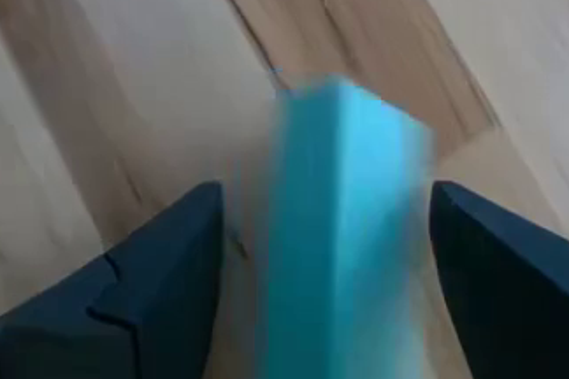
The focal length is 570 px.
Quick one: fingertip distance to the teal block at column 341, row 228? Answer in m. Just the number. 0.012
